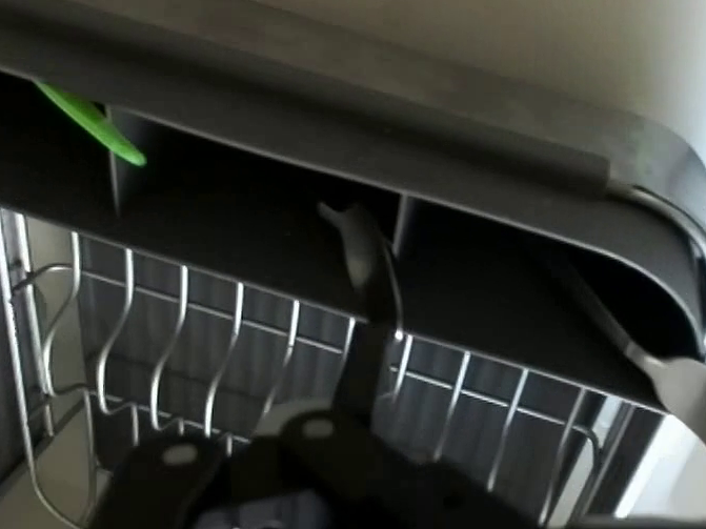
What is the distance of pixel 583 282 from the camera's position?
0.25m

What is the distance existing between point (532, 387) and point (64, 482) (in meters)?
0.33

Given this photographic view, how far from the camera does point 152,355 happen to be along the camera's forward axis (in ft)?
1.52

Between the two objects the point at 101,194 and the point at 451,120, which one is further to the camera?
the point at 101,194

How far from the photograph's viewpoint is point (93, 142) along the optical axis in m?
0.29

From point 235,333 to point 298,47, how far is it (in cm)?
19.6

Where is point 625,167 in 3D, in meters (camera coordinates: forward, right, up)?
(0.236, 0.086, 0.031)

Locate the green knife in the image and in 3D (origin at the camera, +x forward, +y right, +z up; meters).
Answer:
(94,120), at (0.253, -0.079, 0.045)

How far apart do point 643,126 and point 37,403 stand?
0.38m

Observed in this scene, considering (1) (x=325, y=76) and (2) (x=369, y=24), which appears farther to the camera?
(2) (x=369, y=24)

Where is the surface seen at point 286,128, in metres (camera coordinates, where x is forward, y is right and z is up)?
(0.227, -0.019, 0.039)

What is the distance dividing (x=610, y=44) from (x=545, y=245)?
11.8 centimetres

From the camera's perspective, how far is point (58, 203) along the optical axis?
0.27 meters

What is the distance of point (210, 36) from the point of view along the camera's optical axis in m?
0.26

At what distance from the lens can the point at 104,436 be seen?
51.9 centimetres

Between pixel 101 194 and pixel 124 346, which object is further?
pixel 124 346

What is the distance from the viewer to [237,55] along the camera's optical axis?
0.825ft

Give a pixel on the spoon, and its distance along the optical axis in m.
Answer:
(362, 253), 0.258 m

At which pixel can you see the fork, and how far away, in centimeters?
(703, 393), 21.5 centimeters

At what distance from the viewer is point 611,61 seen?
0.33 meters
